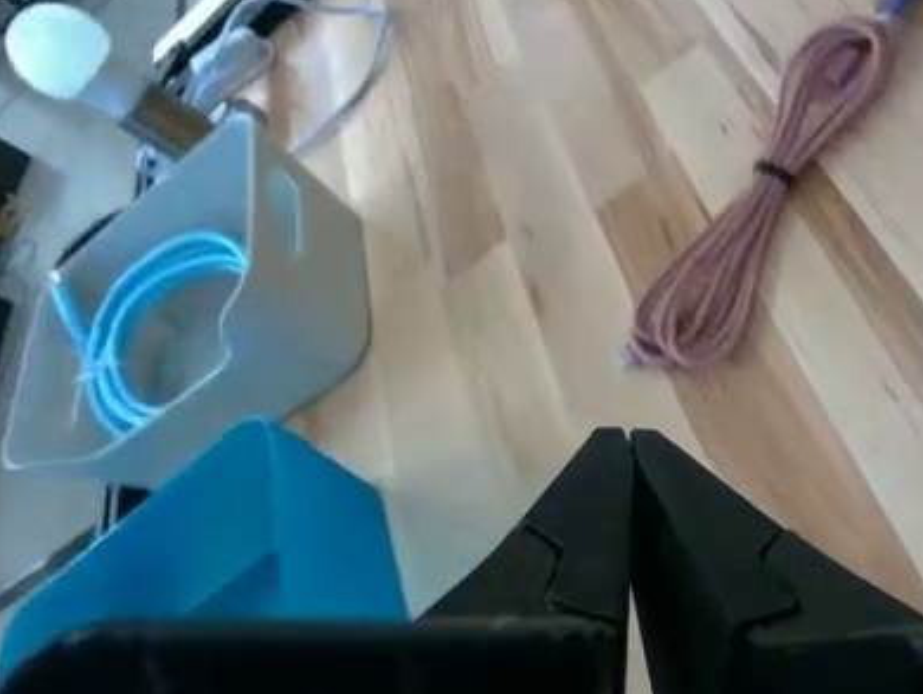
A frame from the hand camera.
Estimate the straight-line distance from the gripper tips to the teal plastic bin near (x=256, y=541).
A) 22.4 inches
B) 6.9 inches
C) 12.4 inches
Answer:
C
Tell me the sideways distance I'd have to cover to line up with the light blue coil.
A) 9.1 inches to the right
B) 9.1 inches to the left
Answer:
B
Which direction and how far sideways to align the fingertips with the white bin near (x=249, y=339)?
A) 6.2 inches to the left
B) 6.2 inches to the right
Answer:
A
What's the depth to the light blue coil?
A) 52.9 inches
B) 30.6 inches
C) 17.7 inches
Answer:
C
How far should I advance the hand so its fingertips are level with the white bin near (x=249, y=339)?
A) 2.1 inches
B) 9.1 inches
C) 19.2 inches
D) 4.3 inches
Answer:
B
